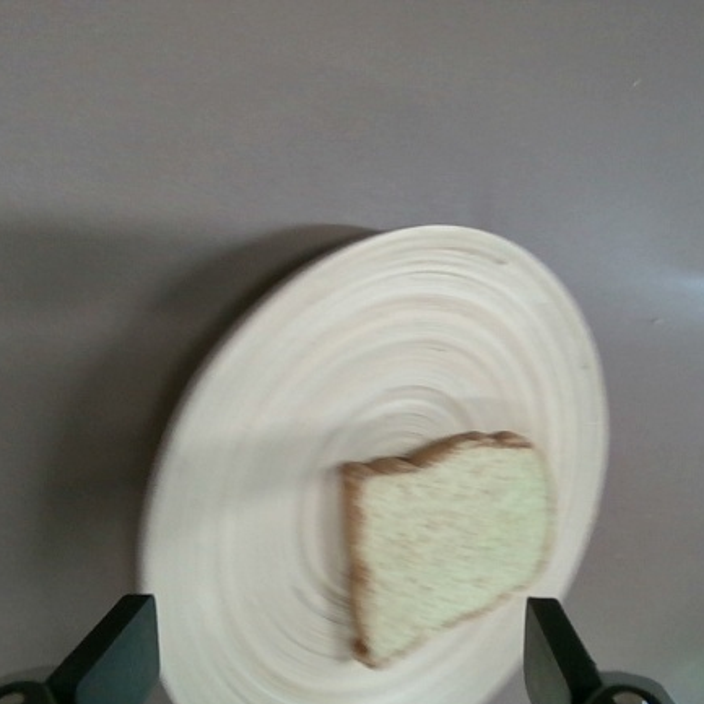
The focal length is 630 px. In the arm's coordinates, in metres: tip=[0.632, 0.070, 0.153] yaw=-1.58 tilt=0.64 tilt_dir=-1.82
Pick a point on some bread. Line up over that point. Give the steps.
Bread: at (449, 521)
Going straight down, the gripper lands at: (185, 499)
Gap right in the image ≈ 0.153 m
Gap up in the image ≈ -0.057 m
Image right, in the arm's axes = (cos(yaw), sin(yaw)) = (cos(-1.58), sin(-1.58)) = (-0.009, -1.000)
Image up, in the arm's axes = (-sin(yaw), cos(yaw)) = (1.000, -0.009)
Move = gap right × image right + gap up × image up = 0.153 × (-0.009, -1.000) + (-0.057) × (1.000, -0.009) = (-0.058, -0.152) m
Goal = tip + move = (0.632, 0.070) + (-0.058, -0.152) = (0.574, -0.082) m
Length of the move = √((-0.058)² + (-0.152)²) = 0.163 m
Lined up already (within 0.02 m)? 0.163 ≥ 0.02, so no
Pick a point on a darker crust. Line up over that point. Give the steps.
Darker crust: at (431, 454)
Going straight down, the gripper lands at: (185, 499)
Gap right in the image ≈ 0.146 m
Gap up in the image ≈ -0.017 m, ignoring height (the point only appears above the landing spot because of the viewpoint)
Image right, in the arm's axes = (cos(yaw), sin(yaw)) = (cos(-1.58), sin(-1.58)) = (-0.009, -1.000)
Image up, in the arm's axes = (-sin(yaw), cos(yaw)) = (1.000, -0.009)
Move = gap right × image right + gap up × image up = 0.146 × (-0.009, -1.000) + (-0.017) × (1.000, -0.009) = (-0.018, -0.146) m
Goal = tip + move = (0.632, 0.070) + (-0.018, -0.146) = (0.614, -0.076) m
Length of the move = √((-0.018)² + (-0.146)²) = 0.147 m
Lined up already (within 0.02 m)? 0.147 ≥ 0.02, so no
